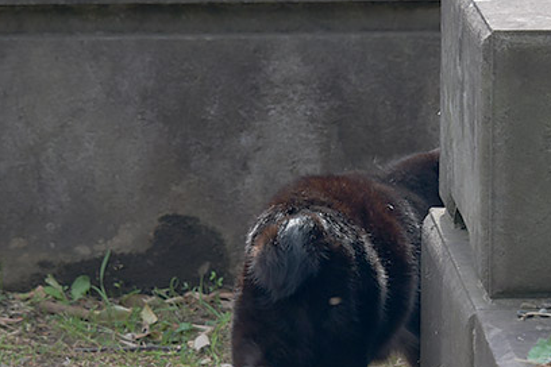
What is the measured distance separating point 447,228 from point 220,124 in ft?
12.6

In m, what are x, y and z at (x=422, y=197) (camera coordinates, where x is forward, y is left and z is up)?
(10.81, -0.51, -0.05)

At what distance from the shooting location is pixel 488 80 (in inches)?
298

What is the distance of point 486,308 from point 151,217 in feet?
18.2

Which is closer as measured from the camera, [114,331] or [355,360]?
[355,360]

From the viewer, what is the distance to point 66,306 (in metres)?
12.9

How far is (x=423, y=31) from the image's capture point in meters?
13.0

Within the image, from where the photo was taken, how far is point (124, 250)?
13244 millimetres

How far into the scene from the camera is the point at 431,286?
9.46 metres

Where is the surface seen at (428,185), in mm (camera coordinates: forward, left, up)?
(10966, -541, -7)

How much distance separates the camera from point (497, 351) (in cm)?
713

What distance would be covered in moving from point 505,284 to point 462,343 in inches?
13.7

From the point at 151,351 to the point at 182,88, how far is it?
1319 millimetres

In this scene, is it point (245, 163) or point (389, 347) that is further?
point (245, 163)

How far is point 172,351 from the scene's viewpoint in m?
12.2

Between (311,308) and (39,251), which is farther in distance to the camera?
(39,251)

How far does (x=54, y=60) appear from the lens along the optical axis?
12821 mm

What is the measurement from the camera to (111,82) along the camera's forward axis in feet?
42.3

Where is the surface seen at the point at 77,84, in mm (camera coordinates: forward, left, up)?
(12871, 816, 409)

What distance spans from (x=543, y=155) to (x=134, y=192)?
5.59m

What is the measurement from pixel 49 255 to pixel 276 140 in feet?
3.53
